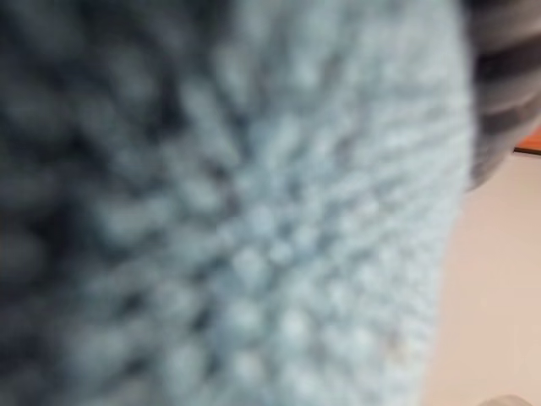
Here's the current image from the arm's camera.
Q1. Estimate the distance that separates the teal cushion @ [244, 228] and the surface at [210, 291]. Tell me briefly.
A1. 0.4in

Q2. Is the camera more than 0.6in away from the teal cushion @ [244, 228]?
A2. yes

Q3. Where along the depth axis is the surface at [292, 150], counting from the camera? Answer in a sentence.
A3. That's 1.6in.

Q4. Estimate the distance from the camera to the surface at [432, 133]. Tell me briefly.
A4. Around 2.1in.

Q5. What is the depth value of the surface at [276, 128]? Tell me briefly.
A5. 1.4in.

